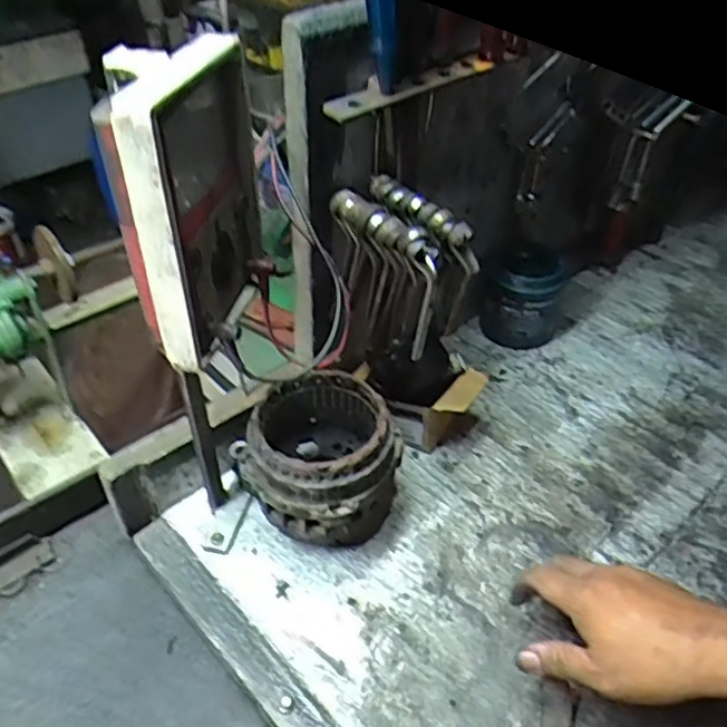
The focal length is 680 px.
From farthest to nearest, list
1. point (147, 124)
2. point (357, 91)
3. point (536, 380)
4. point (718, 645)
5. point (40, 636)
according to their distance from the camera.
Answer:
point (536, 380)
point (40, 636)
point (357, 91)
point (718, 645)
point (147, 124)

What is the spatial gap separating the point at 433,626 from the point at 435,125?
43.8 cm

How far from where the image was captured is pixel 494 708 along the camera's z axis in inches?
20.67

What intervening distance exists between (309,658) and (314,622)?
3.0cm

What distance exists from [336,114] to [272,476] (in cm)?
28.6

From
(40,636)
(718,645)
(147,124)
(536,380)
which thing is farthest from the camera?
(536,380)

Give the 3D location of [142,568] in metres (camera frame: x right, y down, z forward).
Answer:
(-0.212, 0.196, 0.652)

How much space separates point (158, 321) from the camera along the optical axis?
429 millimetres

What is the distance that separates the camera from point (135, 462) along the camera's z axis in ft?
1.978

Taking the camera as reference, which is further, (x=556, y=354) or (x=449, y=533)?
(x=556, y=354)

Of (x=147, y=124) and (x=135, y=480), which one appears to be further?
(x=135, y=480)

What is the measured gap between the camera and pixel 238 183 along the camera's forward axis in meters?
0.467

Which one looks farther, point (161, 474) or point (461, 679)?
point (161, 474)

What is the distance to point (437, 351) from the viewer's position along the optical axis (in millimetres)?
688

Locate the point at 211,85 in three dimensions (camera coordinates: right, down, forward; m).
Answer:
(-0.092, -0.168, 0.411)

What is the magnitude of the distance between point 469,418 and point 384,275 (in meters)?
0.240

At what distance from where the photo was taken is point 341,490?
555 millimetres

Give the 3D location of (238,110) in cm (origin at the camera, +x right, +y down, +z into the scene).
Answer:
(-8.2, -16.5, 44.5)

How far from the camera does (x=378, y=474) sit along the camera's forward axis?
0.573m

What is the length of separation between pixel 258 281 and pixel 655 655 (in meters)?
0.377

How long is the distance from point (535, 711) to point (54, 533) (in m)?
0.470

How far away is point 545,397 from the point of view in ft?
2.567

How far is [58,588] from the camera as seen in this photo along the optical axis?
2.095ft
